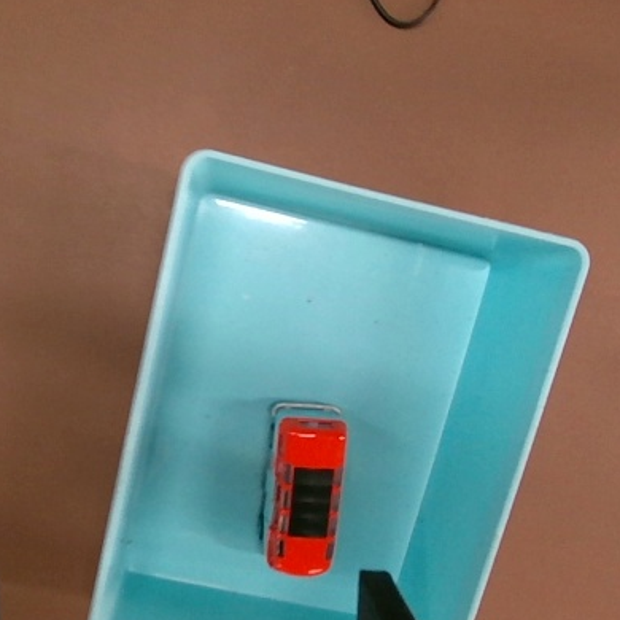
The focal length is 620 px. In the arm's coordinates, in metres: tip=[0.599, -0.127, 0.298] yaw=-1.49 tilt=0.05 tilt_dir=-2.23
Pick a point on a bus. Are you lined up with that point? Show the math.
Bus: pixel (307, 498)
Going straight down, the gripper lands at: (190, 384)
Offset right in the picture ≈ 0.077 m
Offset up in the picture ≈ -0.068 m
Picture right, in the arm's axes = (cos(yaw), sin(yaw)) = (cos(-1.49), sin(-1.49)) = (0.081, -0.997)
Picture up, in the arm's axes = (-sin(yaw), cos(yaw)) = (0.997, 0.081)
Move = offset right × picture right + offset up × picture up = 0.077 × (0.081, -0.997) + (-0.068) × (0.997, 0.081) = (-0.062, -0.082) m
Target = tip + move = (0.599, -0.127) + (-0.062, -0.082) = (0.537, -0.209) m
Length of the move = √((-0.062)² + (-0.082)²) = 0.103 m
Lined up (within 0.02 m)? 0.103 ≥ 0.02, so no
